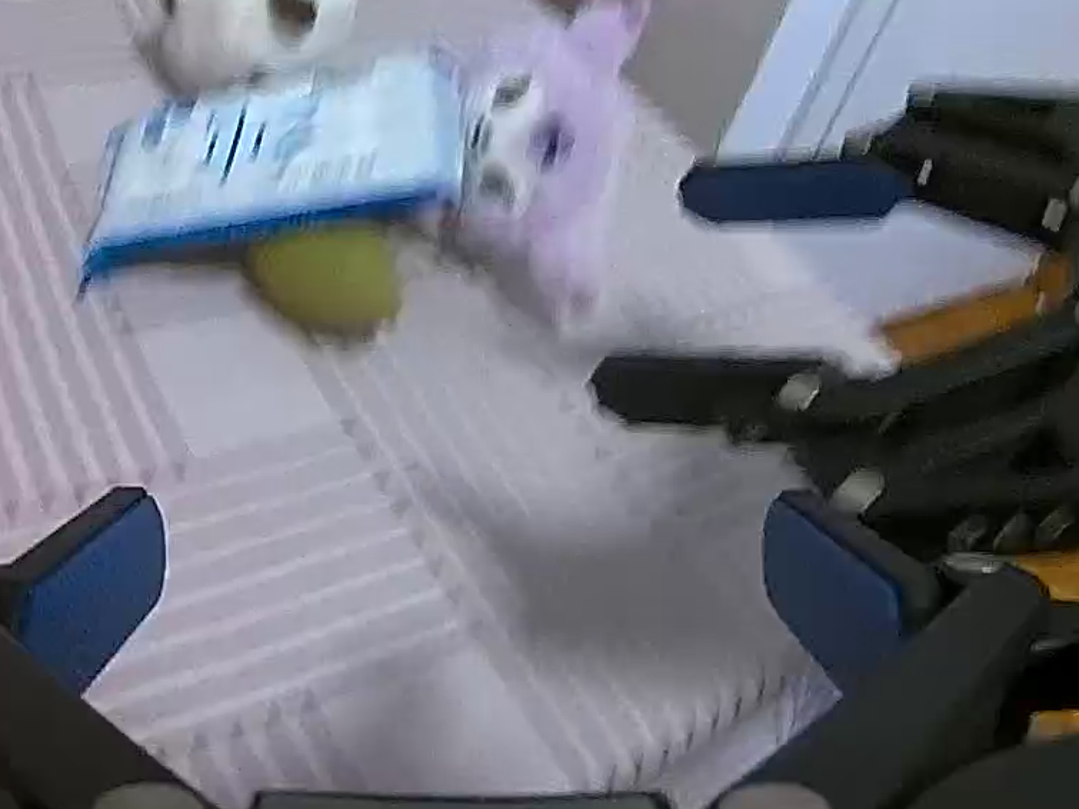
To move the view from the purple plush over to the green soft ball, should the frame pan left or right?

left

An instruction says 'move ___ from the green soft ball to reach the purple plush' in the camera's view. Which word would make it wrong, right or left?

left

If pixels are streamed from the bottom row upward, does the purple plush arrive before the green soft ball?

no

